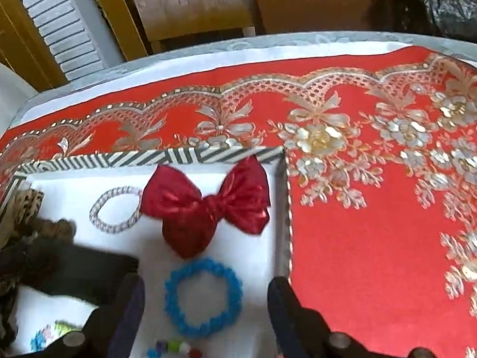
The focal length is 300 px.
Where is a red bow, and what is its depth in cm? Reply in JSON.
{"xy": [206, 203], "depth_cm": 24.4}
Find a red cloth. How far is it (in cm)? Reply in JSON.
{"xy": [409, 238], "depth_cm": 20.4}
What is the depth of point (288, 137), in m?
0.30
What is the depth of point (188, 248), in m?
0.24
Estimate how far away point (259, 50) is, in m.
0.41
